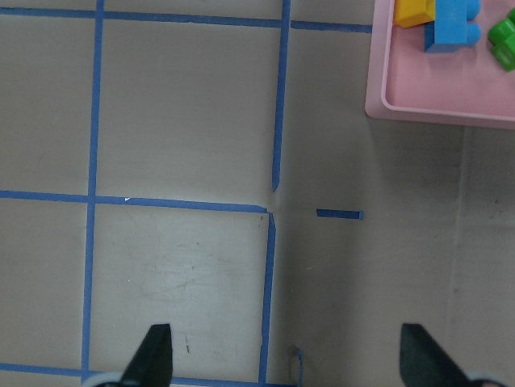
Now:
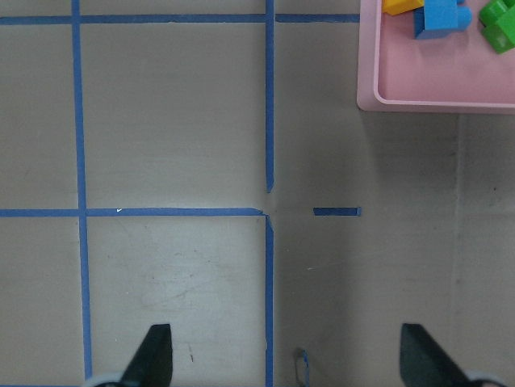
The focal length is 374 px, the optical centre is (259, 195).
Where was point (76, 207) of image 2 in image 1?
[85, 193]
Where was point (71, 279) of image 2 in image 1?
[76, 263]
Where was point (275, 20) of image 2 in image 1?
[290, 26]
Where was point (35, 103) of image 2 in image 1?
[54, 90]
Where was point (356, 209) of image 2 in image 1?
[358, 213]
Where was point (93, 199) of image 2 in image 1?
[102, 187]
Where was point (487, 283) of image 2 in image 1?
[484, 294]
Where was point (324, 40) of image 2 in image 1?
[336, 48]
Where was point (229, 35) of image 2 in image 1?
[245, 38]
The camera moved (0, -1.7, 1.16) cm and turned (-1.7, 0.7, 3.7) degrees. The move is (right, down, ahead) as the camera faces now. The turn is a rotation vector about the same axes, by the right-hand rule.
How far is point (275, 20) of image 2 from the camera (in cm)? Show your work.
Match in image 1: (290, 26)
Lens distortion: small
Without the rotation = (290, 26) rotated by (1.7, -0.7, -3.7) degrees = (274, 11)
Shift in y = 11 - 20 = -9 px, too small to triangulate
Estimated depth ≈ 46.2 cm
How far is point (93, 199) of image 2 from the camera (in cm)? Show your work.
Match in image 1: (102, 187)
Lens distortion: small
Without the rotation = (102, 187) rotated by (1.7, -0.7, -3.7) degrees = (96, 186)
Shift in y = 186 - 199 = -13 px
Pixels from centre = 186 - 195 = -9 px
Depth = (focal length * move down - pixels from centre * move ahead) / shift = (374 * (-1.7) - (-9) * 1.16) / (-13) = (-635.8 - (-10.44)) / (-13) = -625.36 / (-13) = 48.1 cm
